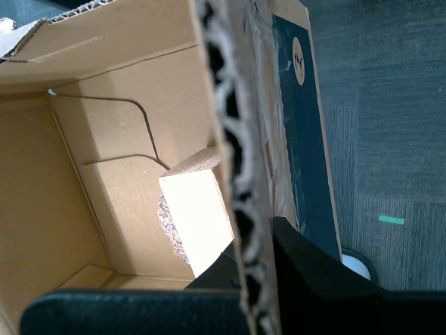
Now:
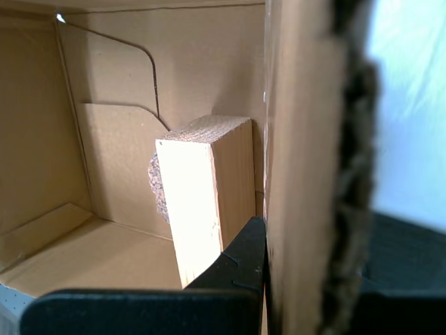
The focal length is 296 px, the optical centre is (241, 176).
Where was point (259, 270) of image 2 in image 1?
on the gripper
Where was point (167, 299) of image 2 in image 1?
on the gripper
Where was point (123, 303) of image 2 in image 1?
on the gripper
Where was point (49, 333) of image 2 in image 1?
on the gripper
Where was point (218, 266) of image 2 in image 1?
on the gripper
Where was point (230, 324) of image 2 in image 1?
on the gripper
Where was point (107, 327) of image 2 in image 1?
on the gripper
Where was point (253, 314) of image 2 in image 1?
on the gripper
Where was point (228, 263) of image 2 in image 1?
on the gripper
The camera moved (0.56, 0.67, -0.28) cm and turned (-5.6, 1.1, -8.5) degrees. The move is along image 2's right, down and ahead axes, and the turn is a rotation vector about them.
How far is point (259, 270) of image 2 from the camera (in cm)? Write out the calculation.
In image 1: it moves with the camera, so can't triangulate
Depth ≈ 6.7 cm
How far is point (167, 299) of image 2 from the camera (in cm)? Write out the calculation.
In image 1: it moves with the camera, so can't triangulate
Depth ≈ 3.5 cm
